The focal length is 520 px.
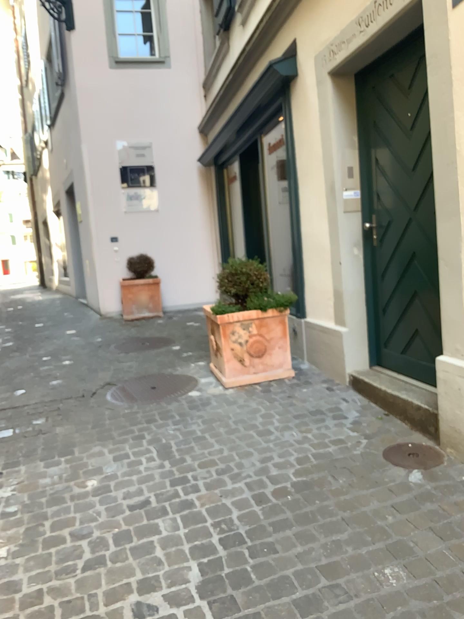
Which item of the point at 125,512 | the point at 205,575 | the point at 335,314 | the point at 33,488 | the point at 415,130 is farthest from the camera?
the point at 335,314

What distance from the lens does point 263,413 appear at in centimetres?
335

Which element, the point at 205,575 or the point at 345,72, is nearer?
the point at 205,575

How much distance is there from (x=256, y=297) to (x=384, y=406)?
1254mm

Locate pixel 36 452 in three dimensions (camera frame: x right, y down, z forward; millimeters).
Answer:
(-1146, 842, 3039)

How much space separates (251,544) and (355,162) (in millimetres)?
2554

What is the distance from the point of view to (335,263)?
11.9 ft

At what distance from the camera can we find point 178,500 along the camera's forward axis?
2.39m

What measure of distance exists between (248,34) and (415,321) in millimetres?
3116

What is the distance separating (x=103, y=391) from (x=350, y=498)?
7.66 feet

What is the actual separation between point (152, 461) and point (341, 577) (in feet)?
4.15

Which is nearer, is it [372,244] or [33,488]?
[33,488]

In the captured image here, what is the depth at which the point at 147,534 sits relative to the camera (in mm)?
2164

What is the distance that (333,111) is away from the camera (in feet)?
11.7

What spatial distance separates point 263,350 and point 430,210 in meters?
1.63

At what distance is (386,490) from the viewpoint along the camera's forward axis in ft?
7.62

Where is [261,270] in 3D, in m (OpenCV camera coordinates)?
(0.21, -0.28, 3.99)

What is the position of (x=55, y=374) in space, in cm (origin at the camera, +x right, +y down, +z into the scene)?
(-155, 59, 455)

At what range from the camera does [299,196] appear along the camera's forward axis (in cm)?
420

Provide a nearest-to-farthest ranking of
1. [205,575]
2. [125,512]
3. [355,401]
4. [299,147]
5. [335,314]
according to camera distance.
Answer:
[205,575]
[125,512]
[355,401]
[335,314]
[299,147]

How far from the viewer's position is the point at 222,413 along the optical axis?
341 cm

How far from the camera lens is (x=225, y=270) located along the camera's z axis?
4055mm

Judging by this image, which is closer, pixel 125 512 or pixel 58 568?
pixel 58 568
